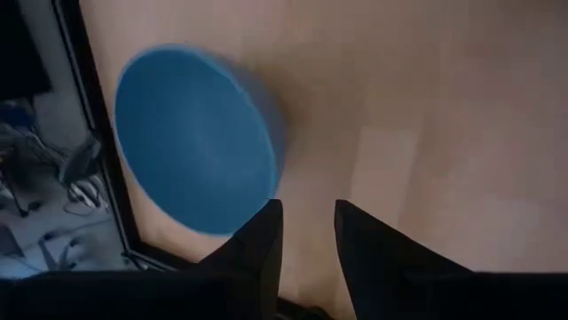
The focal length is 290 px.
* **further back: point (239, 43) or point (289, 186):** point (289, 186)
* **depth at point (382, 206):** 24.0 cm
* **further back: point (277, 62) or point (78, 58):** point (78, 58)
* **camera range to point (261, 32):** 22.2 cm
